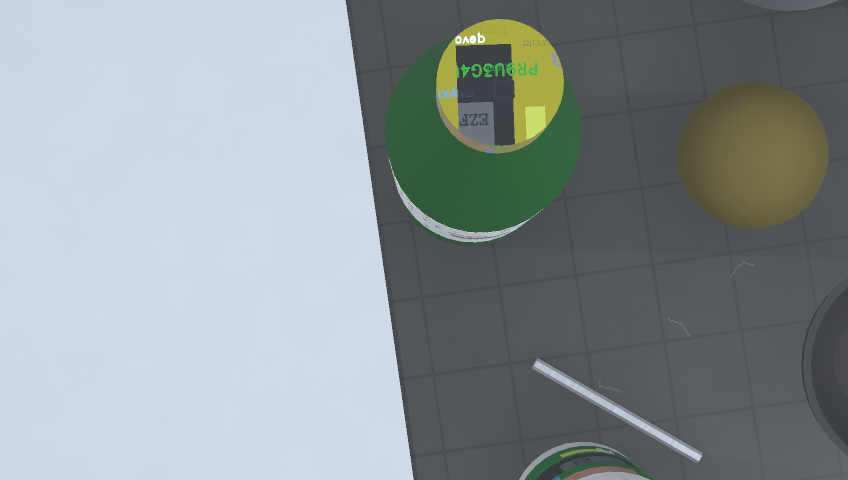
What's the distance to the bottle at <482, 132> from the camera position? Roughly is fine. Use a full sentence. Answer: The scene depth at the bottle at <482, 132> is 32 cm.
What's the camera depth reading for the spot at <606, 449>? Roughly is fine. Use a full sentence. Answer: The spot at <606, 449> appears at a camera distance of 52 cm.
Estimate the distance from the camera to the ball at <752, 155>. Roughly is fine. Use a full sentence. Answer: The ball at <752, 155> is at a depth of 49 cm.
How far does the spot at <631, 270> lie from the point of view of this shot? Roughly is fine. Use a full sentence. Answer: The range from the camera to the spot at <631, 270> is 54 cm.
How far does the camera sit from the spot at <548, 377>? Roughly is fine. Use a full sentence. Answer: In camera coordinates, the spot at <548, 377> has a depth of 54 cm.
